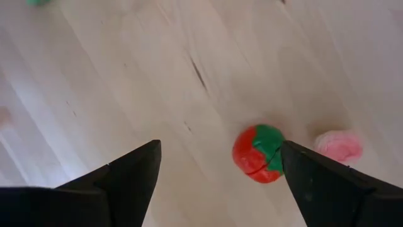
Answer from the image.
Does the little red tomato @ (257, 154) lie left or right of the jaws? right
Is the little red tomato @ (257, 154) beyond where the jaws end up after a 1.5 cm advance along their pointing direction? Yes.
